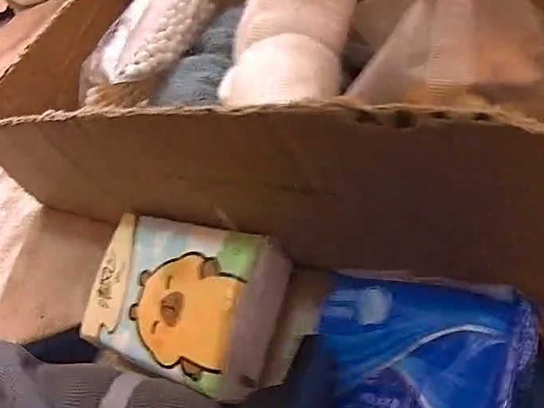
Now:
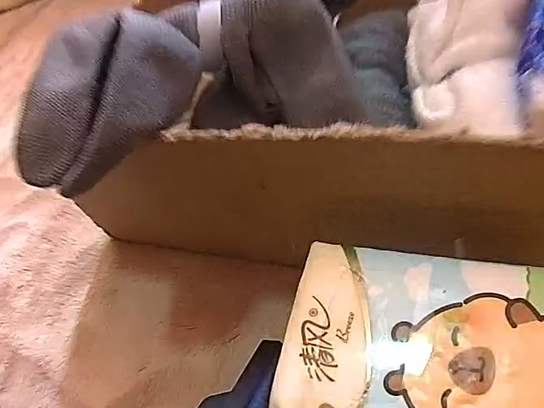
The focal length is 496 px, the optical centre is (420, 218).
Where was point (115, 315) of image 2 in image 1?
[32, 268]
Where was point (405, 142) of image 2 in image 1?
[115, 119]
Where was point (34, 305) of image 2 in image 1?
out of view
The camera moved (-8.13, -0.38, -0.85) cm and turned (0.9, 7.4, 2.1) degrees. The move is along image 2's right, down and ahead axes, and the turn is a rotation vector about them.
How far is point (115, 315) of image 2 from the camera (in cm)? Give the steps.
Same point in image 1: (32, 268)
Lens distortion: too large to triangulate
Depth: about 15.5 cm
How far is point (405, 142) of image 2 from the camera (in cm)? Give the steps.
Same point in image 1: (115, 119)
Lens distortion: too large to triangulate
Depth: about 9.7 cm
